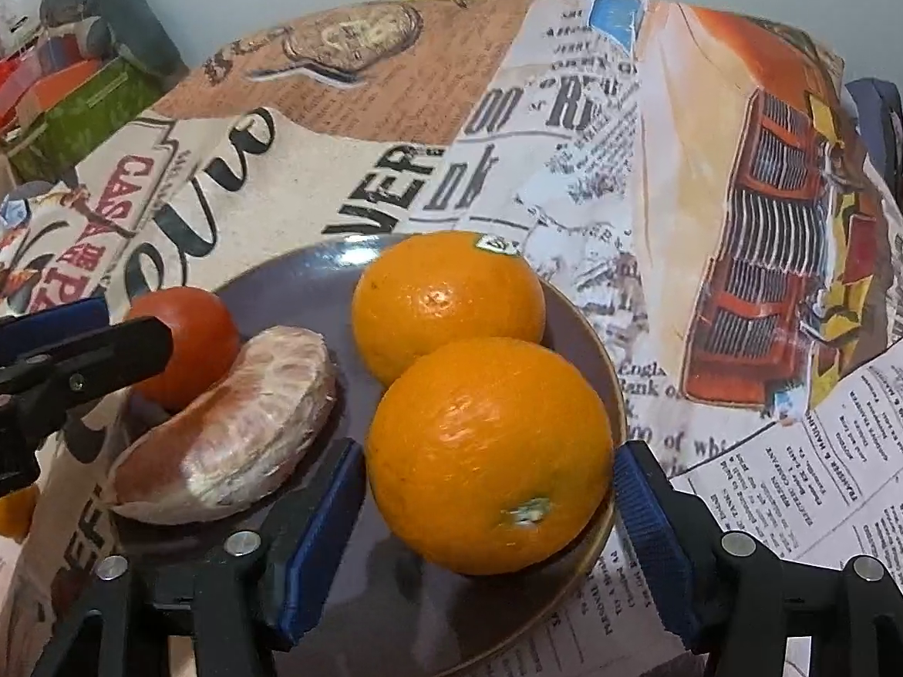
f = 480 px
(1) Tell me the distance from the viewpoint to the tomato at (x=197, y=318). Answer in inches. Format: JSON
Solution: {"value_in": 5.9}
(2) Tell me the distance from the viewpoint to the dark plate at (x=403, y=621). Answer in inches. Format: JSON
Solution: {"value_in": 4.6}
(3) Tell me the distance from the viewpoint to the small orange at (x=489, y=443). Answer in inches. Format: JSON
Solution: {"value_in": 3.9}
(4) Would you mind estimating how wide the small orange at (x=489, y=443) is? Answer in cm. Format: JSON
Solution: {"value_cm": 5.8}
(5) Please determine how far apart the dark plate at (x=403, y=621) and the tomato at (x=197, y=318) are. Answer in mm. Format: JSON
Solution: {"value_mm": 123}
